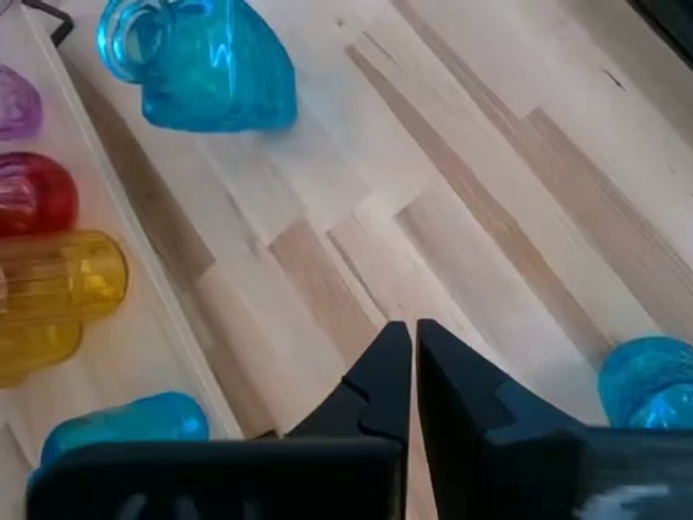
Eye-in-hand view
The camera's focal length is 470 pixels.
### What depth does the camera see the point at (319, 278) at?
34.6 cm

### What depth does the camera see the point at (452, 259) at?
30.7 cm

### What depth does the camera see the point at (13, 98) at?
34.8 cm

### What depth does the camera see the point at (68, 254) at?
31.7 cm

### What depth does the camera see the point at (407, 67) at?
31.0 cm

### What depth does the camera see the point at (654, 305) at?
26.4 cm

